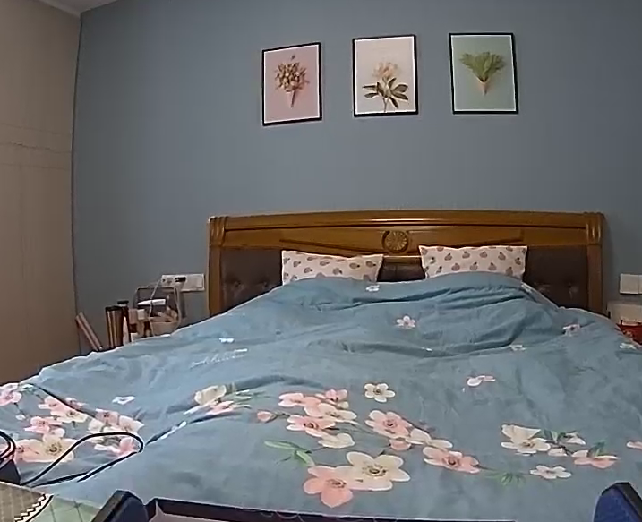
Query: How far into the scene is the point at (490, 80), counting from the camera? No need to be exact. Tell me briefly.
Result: The depth of the point at (490, 80) is 92 in.
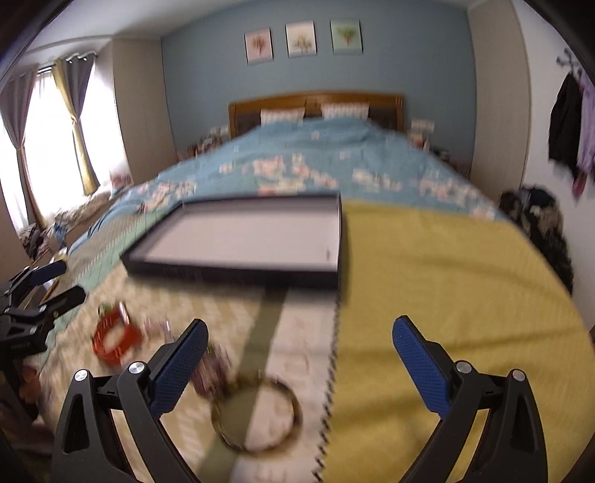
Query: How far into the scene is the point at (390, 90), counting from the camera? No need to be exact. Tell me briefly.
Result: The depth of the point at (390, 90) is 65 in.
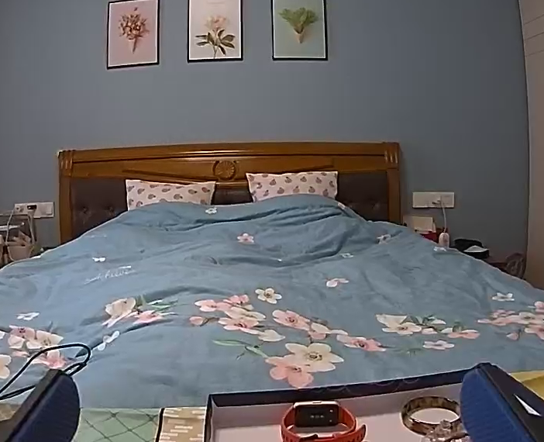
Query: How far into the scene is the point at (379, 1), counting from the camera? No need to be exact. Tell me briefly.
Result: The depth of the point at (379, 1) is 96 in.
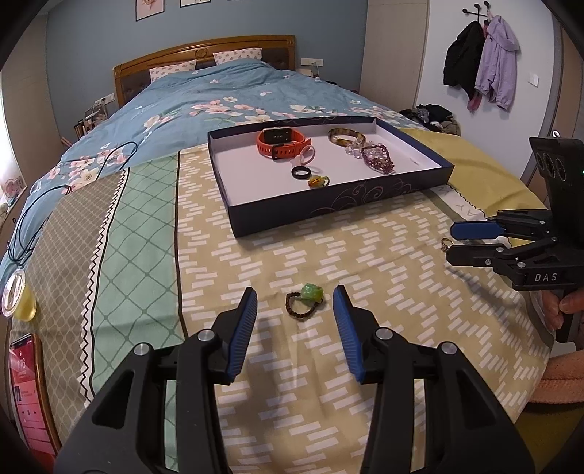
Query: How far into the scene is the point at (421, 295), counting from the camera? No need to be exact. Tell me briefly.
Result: The depth of the point at (421, 295) is 6 in.
